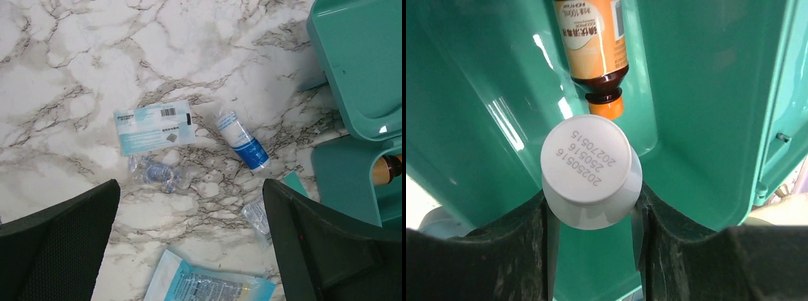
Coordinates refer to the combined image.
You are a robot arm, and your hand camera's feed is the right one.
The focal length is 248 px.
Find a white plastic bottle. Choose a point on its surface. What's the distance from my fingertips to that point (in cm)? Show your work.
Where the fingertips would meet: pixel (596, 182), depth ≈ 14.9 cm
White plastic bottle: pixel (589, 171), depth ≈ 8.1 cm
Forward = object depth - fingertip depth = 8.1 - 14.9 = -6.8 cm
Right of the fingertips ≈ 0.1 cm
Down from the fingertips ≈ -1.2 cm
Distance = sqrt(forward^2 + right^2 + down^2) = sqrt((-6.8)^2 + 0.1^2 + (-1.2)^2) = 6.9 cm
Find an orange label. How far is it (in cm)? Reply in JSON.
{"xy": [593, 43], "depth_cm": 15.5}
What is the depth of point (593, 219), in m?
0.10
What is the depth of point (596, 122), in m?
0.09
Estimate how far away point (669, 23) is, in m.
0.18
